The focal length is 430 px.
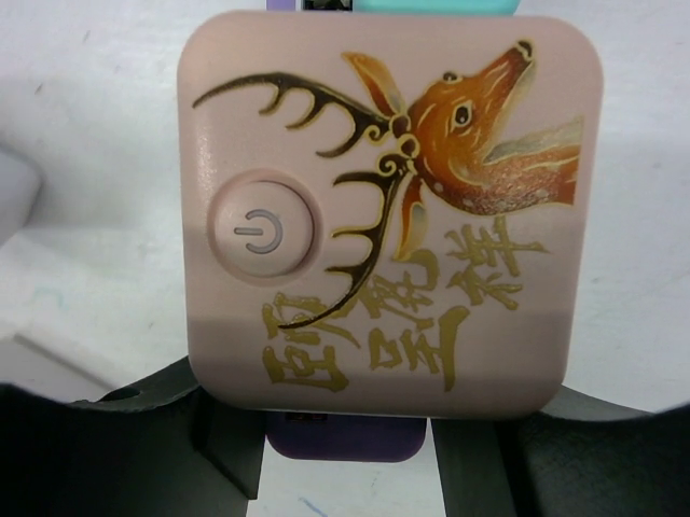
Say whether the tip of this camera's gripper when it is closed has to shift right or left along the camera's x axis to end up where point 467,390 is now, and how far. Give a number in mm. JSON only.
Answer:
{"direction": "right", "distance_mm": 20}

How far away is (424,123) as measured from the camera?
63 mm

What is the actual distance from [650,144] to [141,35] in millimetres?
173

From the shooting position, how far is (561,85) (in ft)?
0.203

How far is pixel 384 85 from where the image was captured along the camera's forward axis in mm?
62

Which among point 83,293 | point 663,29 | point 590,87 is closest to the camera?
point 590,87

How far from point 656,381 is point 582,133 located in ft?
0.459

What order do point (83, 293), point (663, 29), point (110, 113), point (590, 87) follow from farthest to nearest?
point (83, 293) → point (110, 113) → point (663, 29) → point (590, 87)

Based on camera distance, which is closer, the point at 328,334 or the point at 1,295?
the point at 328,334

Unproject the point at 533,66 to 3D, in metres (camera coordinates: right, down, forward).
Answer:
(0.026, -0.029, 0.062)

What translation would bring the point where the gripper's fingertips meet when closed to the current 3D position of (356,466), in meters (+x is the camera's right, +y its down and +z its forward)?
(0.003, 0.070, 0.034)

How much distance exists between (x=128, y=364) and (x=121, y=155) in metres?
0.088

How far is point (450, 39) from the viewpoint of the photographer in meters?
0.061

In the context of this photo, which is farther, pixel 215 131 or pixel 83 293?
pixel 83 293

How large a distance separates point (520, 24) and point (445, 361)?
52mm

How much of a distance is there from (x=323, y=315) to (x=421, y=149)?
30mm

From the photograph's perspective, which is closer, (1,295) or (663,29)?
(663,29)

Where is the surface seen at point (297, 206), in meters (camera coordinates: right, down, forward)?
(-0.009, -0.009, 0.066)

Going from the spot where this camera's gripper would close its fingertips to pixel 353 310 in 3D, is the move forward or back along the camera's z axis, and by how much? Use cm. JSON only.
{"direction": "back", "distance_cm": 8.1}

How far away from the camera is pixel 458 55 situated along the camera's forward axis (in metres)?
0.062

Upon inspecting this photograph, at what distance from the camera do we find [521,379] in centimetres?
6.9

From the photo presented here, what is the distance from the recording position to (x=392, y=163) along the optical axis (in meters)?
0.064

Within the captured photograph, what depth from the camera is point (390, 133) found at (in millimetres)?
63

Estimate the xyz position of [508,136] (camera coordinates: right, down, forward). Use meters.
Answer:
(0.023, -0.019, 0.063)

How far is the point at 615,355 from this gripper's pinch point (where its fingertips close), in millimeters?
101

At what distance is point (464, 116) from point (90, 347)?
18.4cm

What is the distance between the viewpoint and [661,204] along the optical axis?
0.461ft
